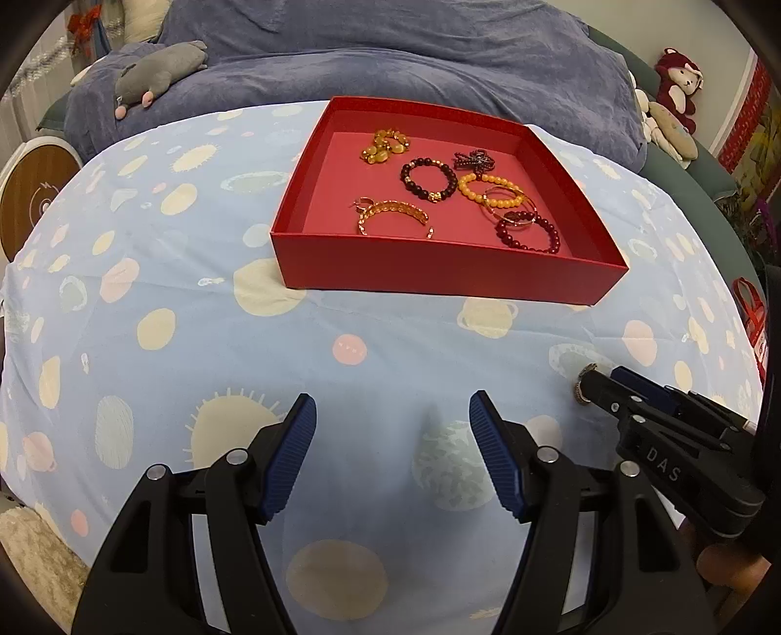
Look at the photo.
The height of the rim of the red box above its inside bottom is 4.8 cm.
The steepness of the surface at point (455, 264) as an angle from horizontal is 88 deg.
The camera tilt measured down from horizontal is 59 deg.
